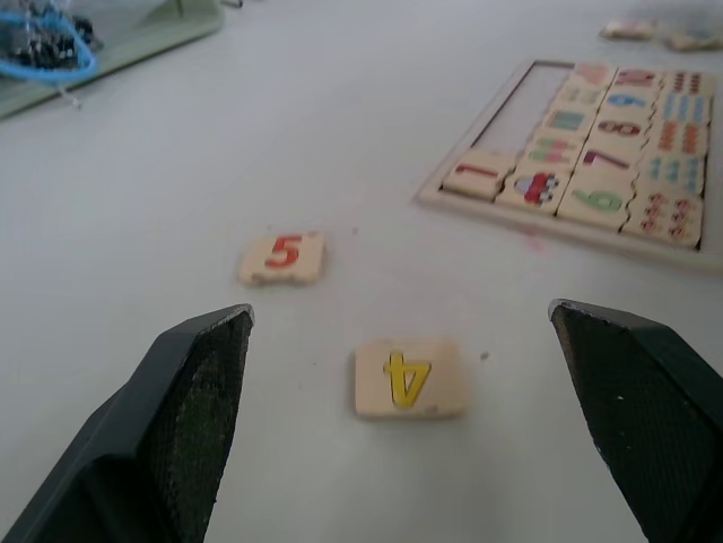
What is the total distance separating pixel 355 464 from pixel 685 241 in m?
0.158

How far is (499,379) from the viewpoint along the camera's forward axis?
0.477 feet

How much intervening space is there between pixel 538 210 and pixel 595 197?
0.094ft

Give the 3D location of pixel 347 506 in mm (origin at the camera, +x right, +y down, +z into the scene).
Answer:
(-4, 64, 121)

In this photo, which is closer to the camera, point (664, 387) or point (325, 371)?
point (664, 387)

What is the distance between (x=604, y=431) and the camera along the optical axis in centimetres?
8.1

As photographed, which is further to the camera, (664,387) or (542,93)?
(542,93)

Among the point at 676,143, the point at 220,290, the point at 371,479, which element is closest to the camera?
the point at 371,479

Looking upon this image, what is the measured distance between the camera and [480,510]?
0.117 meters

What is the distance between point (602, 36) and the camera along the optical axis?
35.7 centimetres

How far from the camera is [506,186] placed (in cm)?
21.4

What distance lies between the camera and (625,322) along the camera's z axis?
7.7cm

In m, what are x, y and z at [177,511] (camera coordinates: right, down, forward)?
(-0.026, 0.034, 0.062)

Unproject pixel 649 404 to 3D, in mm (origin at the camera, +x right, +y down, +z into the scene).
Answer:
(45, 21, 69)

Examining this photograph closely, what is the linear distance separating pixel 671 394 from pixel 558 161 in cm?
18.7

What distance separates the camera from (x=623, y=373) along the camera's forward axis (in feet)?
0.246

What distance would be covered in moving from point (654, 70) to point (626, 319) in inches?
11.66

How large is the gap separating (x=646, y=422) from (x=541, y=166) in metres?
0.177

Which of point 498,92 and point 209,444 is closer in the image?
point 209,444

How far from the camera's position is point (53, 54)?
0.370 meters

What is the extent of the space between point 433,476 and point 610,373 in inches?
2.58

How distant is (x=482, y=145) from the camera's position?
0.803ft

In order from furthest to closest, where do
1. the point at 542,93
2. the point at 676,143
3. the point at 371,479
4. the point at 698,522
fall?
the point at 542,93, the point at 676,143, the point at 371,479, the point at 698,522
